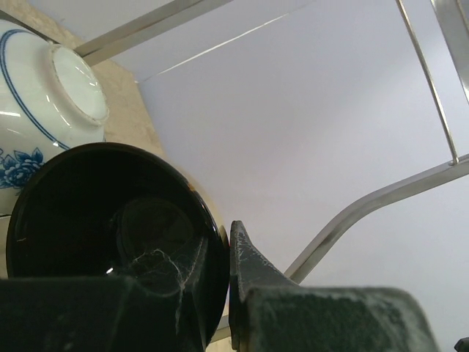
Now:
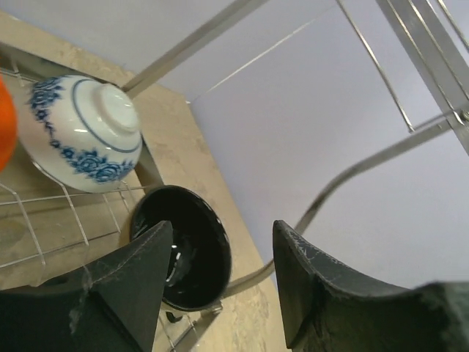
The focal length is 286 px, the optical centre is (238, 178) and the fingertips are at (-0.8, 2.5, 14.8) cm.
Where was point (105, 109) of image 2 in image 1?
[59, 85]
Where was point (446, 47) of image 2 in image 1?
out of view
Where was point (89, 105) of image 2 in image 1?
[32, 74]
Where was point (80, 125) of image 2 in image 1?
[10, 103]
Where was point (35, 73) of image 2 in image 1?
out of view
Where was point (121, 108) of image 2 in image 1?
[83, 88]
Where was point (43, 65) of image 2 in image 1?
out of view
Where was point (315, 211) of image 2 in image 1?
[329, 246]
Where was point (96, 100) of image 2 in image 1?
[45, 69]
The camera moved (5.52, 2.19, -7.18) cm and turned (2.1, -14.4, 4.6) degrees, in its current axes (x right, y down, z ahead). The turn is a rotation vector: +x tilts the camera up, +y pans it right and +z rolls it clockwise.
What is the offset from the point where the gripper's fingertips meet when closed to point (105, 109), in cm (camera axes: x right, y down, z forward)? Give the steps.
Same point in image 1: (59, 85)
Lens distortion: small
Corrected for the turn = (59, 85) rotated by (-2.1, 14.4, -4.6) degrees = (143, 116)
Parallax in x = 143 − 105 = 38 px
Pixels from centre = 143 − 238 = -95 px
Depth = (focal length × move right − pixels from centre × move ahead) ÷ parallax = (286 × 5.52 − (-95) × (-7.18)) ÷ 38 = (1578.72 − 682.1) ÷ 38 = 896.62 ÷ 38 = 23.6 cm
Right of the camera = (x − centre x) × depth ÷ focal length = (105 − 238) × 23.6 ÷ 286 = -11.0 cm
Down from the camera = (y − centre y) × depth ÷ focal length = (109 − 178) × 23.6 ÷ 286 = -5.7 cm
Offset = (right, down, depth) − fingertips = (-11.0, -5.7, 23.6) − (-0.8, 2.5, 14.8) = (-10.2, -8.2, 8.8) cm
Between the fingers? no
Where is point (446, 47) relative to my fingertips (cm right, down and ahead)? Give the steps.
Same point in image 1: out of view, so can't triangulate
Depth ≈ 21.8 cm
Right of the camera ≈ 16.1 cm
Down from the camera ≈ -10.1 cm
Offset = (right, down, depth) − fingertips = (16.1, -10.1, 21.8) − (-0.8, 2.5, 14.8) = (16.9, -12.6, 7.0) cm
Between the fingers? no
